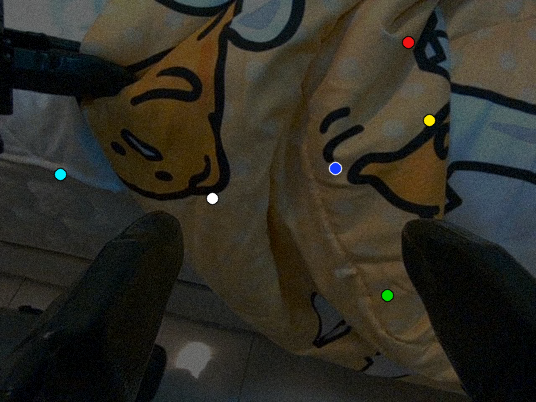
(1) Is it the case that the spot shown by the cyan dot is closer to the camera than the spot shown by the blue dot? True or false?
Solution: False
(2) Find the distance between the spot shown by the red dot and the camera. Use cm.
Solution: 17.6
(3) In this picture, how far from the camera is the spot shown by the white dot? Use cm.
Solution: 21.7
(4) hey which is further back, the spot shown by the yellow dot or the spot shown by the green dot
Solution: spot shown by the green dot
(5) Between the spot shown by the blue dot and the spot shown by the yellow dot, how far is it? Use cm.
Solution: 5.6
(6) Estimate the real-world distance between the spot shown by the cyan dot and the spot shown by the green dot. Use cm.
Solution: 30.4
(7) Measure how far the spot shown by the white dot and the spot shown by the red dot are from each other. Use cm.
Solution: 14.4
